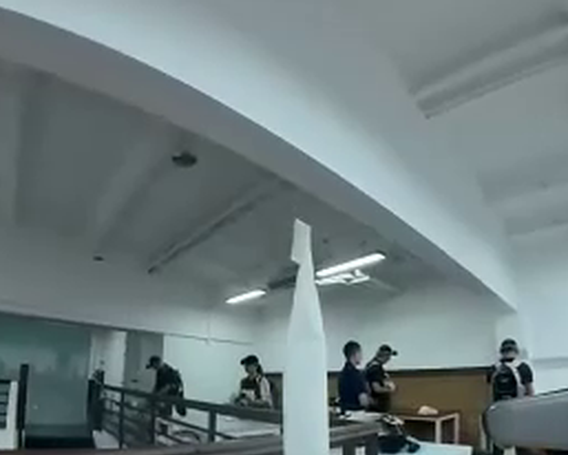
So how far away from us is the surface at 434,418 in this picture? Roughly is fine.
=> I'd estimate 4.15 meters.
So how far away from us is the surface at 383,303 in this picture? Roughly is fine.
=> I'd estimate 6.25 meters.
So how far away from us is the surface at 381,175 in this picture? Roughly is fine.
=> I'd estimate 2.17 meters.
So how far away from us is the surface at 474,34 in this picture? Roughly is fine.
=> I'd estimate 2.54 meters.
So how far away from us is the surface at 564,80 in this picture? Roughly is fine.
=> I'd estimate 2.60 meters.
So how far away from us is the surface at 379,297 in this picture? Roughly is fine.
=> I'd estimate 6.38 meters.
